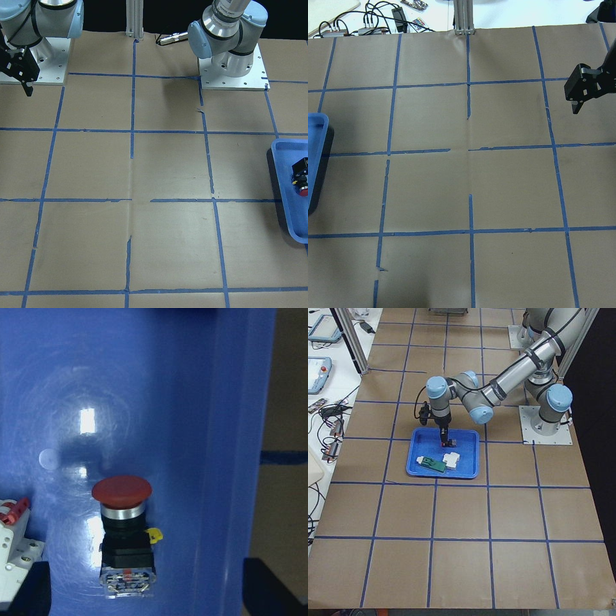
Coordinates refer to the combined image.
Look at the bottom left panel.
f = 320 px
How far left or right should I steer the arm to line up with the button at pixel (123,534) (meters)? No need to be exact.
0.01 left
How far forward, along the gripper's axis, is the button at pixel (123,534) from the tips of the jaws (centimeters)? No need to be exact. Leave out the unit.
4
